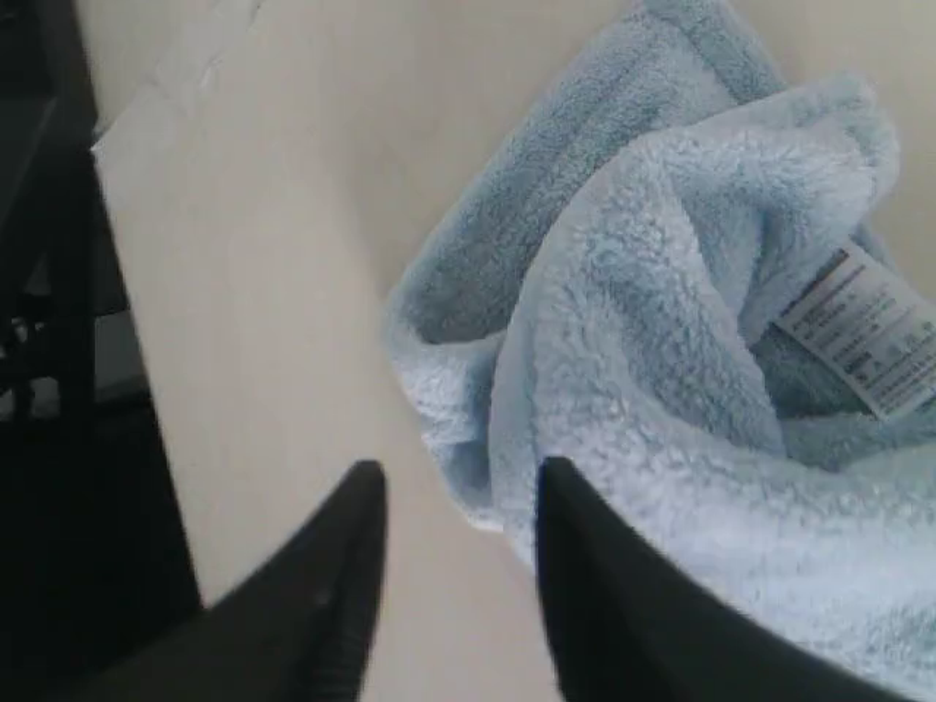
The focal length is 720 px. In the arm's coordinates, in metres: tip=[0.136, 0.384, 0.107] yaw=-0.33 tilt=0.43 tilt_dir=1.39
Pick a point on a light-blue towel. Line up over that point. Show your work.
Light-blue towel: pixel (660, 263)
Spot straight below the gripper: (477, 454)
Offset right in the image ≈ 0.042 m
Offset up in the image ≈ 0.049 m
Image right, in the arm's axes = (cos(yaw), sin(yaw)) = (cos(-0.33), sin(-0.33)) = (0.946, -0.324)
Image up, in the arm's axes = (-sin(yaw), cos(yaw)) = (0.324, 0.946)
Move = offset right × image right + offset up × image up = 0.042 × (0.946, -0.324) + 0.049 × (0.324, 0.946) = (0.056, 0.033) m
Target = tip + move = (0.136, 0.384) + (0.056, 0.033) = (0.192, 0.417) m
Length of the move = √(0.056² + 0.033²) = 0.065 m
Lined up before moving (within 0.02 m)? 0.065 ≥ 0.02, so no
